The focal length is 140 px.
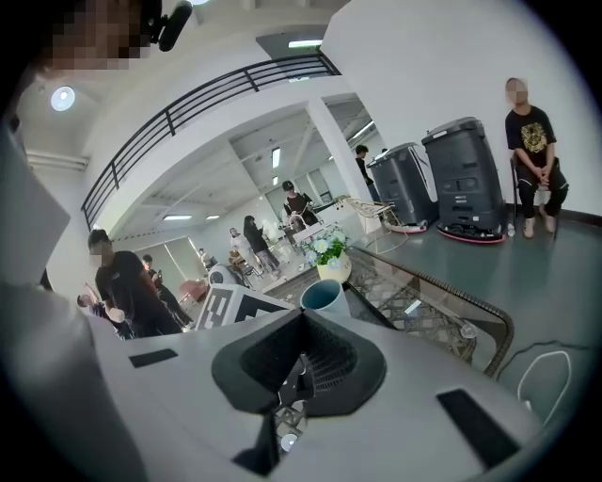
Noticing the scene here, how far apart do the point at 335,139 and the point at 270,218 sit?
12.148ft

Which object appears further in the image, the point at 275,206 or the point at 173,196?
the point at 275,206

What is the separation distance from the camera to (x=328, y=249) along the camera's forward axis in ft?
1.353

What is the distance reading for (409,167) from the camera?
131.5 centimetres

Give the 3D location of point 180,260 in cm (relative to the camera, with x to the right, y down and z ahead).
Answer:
(-442.1, 74.0, 420.6)

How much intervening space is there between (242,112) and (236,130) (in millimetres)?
275

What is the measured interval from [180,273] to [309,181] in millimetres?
6070

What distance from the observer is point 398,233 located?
66.98 inches

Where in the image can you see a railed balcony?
(216, 88)

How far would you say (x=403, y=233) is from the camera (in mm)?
1617

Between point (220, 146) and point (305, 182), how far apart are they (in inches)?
150.48

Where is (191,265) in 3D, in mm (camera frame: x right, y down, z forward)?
(-4163, 981, 4522)

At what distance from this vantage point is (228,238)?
4.809 m

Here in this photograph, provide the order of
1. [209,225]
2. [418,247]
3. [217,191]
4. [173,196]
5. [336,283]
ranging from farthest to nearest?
1. [209,225]
2. [217,191]
3. [173,196]
4. [418,247]
5. [336,283]

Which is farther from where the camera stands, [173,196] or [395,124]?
[173,196]

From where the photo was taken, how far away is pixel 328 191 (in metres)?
5.719

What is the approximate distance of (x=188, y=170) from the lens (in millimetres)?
2107

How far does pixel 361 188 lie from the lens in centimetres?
202.8
